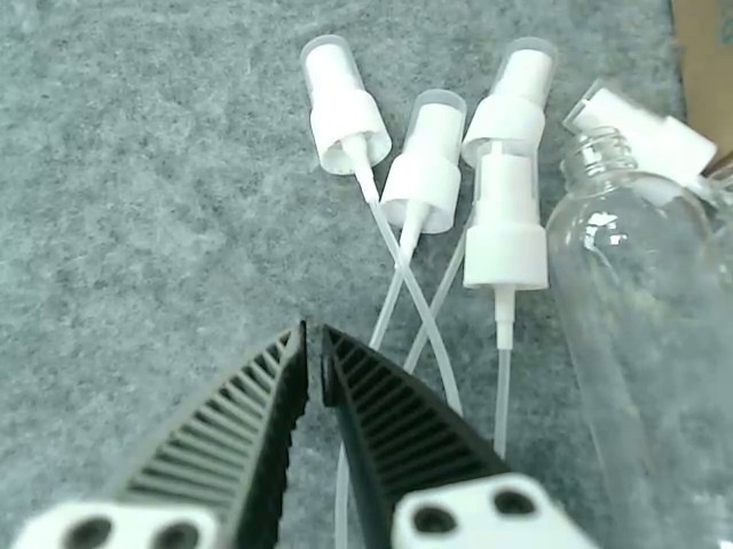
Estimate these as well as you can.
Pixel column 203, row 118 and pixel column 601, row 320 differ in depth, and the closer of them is pixel column 601, row 320.
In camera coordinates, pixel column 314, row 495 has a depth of 0.136 metres.
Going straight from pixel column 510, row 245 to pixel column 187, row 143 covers 0.105 metres.
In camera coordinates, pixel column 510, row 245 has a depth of 0.132 metres.
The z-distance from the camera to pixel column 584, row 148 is 0.157 metres.
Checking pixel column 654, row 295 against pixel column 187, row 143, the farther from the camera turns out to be pixel column 187, row 143.
